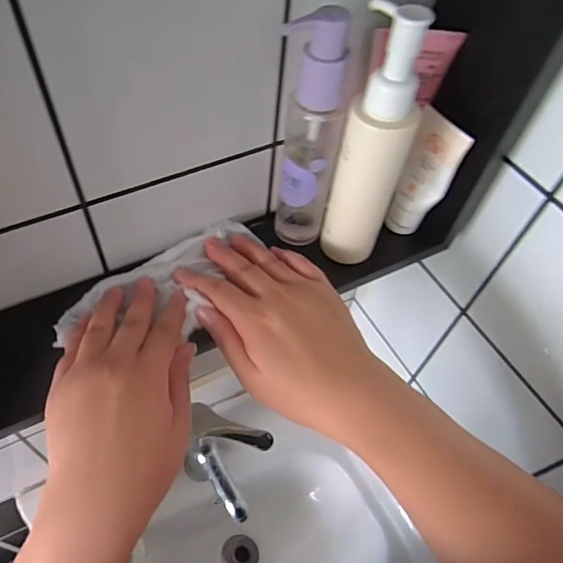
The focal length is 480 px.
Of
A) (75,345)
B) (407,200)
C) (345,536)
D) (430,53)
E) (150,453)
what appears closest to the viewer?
(150,453)

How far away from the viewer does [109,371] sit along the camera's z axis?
283mm

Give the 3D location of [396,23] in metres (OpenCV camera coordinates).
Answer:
(0.058, -0.134, 0.270)

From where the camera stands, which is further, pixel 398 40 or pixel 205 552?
pixel 205 552

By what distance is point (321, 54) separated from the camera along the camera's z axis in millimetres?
293

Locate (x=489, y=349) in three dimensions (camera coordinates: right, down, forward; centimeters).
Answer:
(19.2, 6.6, 47.1)

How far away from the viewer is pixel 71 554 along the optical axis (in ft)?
0.804

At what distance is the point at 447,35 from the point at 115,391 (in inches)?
12.44

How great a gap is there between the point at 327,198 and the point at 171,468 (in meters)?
0.225

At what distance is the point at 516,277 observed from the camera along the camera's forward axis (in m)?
0.417

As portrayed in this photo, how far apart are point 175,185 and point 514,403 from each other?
0.373 metres

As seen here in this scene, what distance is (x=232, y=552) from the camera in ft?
2.452

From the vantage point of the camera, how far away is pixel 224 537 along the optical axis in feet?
2.532

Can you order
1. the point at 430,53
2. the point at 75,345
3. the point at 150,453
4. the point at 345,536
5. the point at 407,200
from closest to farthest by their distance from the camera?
the point at 150,453, the point at 75,345, the point at 430,53, the point at 407,200, the point at 345,536

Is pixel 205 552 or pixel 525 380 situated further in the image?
pixel 205 552

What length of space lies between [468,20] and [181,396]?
0.306m

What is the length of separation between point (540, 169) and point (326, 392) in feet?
0.718

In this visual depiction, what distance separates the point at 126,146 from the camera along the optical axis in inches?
13.22

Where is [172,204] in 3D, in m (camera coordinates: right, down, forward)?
(-0.106, -0.071, 0.451)

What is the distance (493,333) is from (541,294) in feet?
0.229

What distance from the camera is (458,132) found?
1.162 feet

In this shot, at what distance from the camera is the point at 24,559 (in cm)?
24.7

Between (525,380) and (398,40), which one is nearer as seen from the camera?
(398,40)
